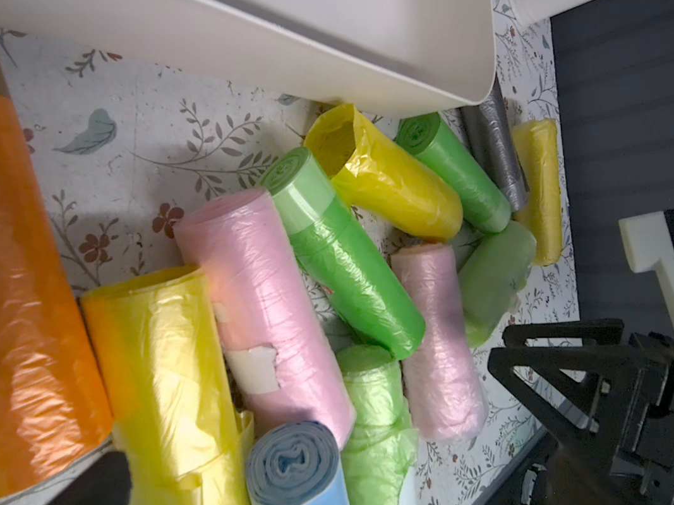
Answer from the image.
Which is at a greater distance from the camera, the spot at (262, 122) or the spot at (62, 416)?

the spot at (262, 122)

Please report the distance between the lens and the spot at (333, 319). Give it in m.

~0.289 meters

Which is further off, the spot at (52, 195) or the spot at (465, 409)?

the spot at (465, 409)

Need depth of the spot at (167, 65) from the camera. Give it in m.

~0.206 meters

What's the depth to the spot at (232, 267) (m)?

~0.189 meters

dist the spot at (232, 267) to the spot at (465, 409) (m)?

~0.212 meters

